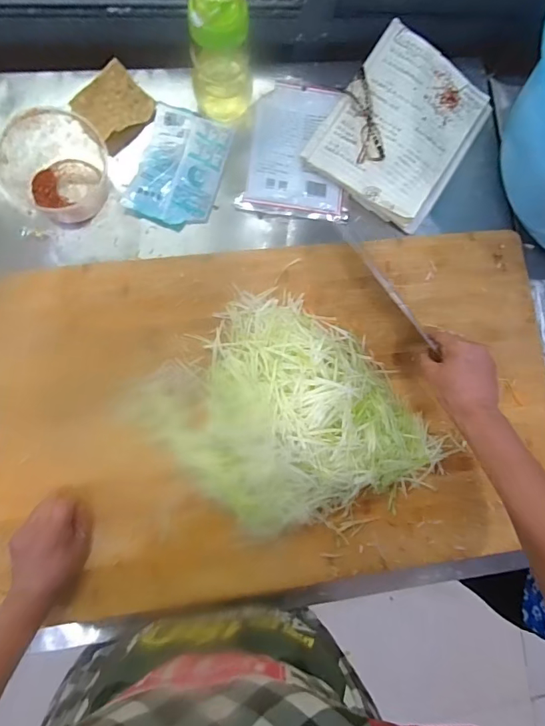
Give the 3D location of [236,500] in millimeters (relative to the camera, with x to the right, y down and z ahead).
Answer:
(-47, 177, 551)

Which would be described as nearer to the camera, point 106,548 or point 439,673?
point 106,548

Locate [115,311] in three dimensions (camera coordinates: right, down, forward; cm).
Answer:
(-21.6, -7.1, 58.9)

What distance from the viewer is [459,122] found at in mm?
657

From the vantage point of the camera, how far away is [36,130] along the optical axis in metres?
0.623

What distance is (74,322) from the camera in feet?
1.903

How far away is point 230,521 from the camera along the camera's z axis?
55.6 cm

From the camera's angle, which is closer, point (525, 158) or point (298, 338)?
point (298, 338)

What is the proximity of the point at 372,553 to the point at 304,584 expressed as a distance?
0.099m

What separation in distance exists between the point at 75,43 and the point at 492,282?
0.697 meters

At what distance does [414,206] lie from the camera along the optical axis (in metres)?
0.631

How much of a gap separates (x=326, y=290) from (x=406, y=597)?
120.7cm

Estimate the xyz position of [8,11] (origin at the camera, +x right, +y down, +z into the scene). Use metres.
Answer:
(-0.371, -0.495, 0.602)

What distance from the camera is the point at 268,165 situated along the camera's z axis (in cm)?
64.3

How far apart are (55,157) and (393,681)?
1.630 meters

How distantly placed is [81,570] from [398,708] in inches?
50.06

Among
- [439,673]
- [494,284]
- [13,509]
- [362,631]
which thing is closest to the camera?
[13,509]

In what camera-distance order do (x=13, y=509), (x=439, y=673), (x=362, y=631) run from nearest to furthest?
(x=13, y=509) < (x=439, y=673) < (x=362, y=631)

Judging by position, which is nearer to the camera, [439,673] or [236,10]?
[236,10]

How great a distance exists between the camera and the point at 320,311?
60.4 cm

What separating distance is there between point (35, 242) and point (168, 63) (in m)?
0.344

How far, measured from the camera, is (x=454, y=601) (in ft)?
4.255

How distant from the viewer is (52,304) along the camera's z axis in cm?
57.5
